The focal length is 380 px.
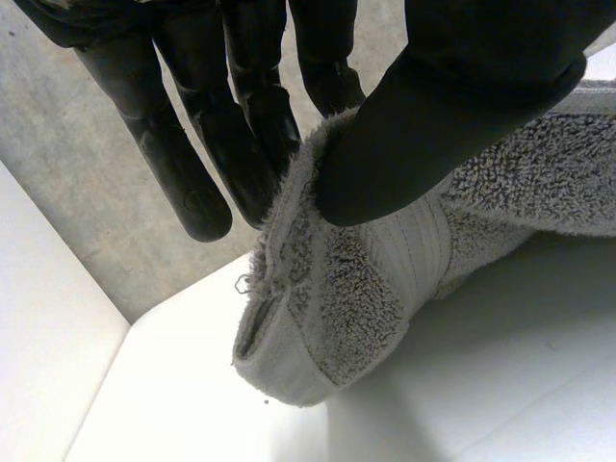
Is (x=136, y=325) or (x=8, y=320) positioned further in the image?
(x=136, y=325)

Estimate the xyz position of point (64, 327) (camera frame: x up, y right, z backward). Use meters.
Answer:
(-0.129, -0.338, -0.517)

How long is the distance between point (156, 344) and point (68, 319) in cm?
12.7

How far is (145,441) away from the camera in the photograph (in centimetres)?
36.4

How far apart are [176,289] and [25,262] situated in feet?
0.78

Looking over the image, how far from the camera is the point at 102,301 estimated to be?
2.088 ft

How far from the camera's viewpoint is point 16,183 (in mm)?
591

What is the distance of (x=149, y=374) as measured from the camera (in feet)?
1.57

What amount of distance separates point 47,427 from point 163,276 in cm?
30.4

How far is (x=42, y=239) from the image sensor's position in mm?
577

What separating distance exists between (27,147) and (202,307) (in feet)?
1.23

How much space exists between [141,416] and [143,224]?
34.6 centimetres

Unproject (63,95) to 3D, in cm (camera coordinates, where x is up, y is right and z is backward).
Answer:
(21.7, -38.4, -58.5)

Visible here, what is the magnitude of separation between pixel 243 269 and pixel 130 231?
209 millimetres

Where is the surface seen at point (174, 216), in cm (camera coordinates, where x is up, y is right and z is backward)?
(3.2, -23.6, -66.3)

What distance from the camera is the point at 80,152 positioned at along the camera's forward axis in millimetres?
608

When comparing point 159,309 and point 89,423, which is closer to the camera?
point 89,423

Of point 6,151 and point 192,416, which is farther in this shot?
point 6,151

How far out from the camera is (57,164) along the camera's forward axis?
60.5 centimetres

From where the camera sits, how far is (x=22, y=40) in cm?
55.9

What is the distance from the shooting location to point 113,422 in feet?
1.38
